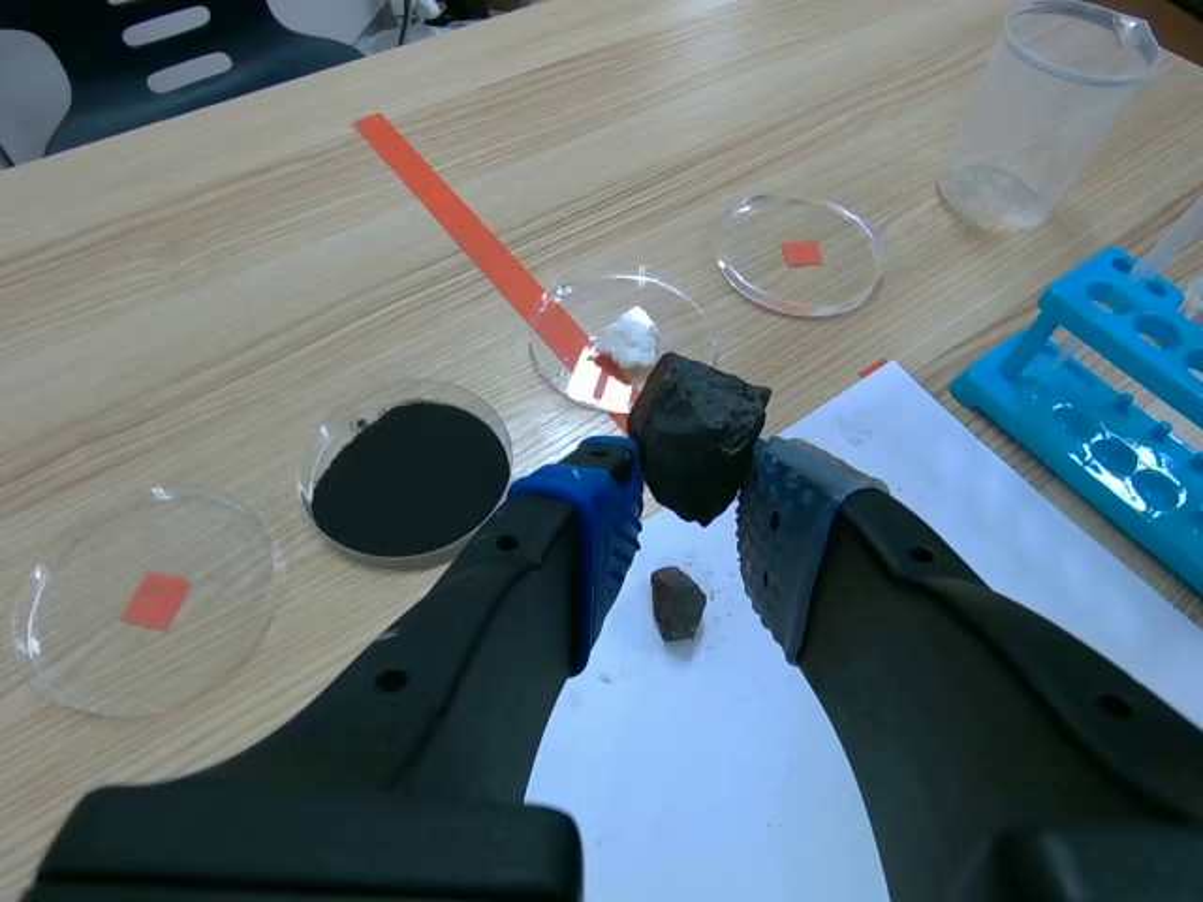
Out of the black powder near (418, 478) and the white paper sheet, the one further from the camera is the black powder.
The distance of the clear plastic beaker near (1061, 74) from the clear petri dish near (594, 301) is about twenty-four centimetres.
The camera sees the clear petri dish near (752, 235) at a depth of forty centimetres.
